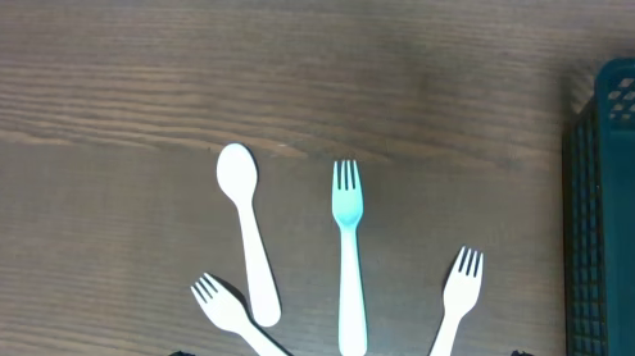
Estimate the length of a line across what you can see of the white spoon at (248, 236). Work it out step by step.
Real span ~ 16.0 cm
Opposite edges: (230, 143), (267, 326)
Span in the image = sqrt((267 - 230)**2 + (326 - 143)**2) = 187 px
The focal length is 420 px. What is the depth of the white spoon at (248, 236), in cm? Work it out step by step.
Depth = focal length * real span / span in the image = 420 * 16.0 / 187 = 35.9 cm
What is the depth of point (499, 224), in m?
0.342
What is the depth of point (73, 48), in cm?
39.4
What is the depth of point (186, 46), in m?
0.387
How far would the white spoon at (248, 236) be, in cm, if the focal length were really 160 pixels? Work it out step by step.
Depth = focal length * real span / span in the image = 160 * 16.0 / 187 = 13.7 cm
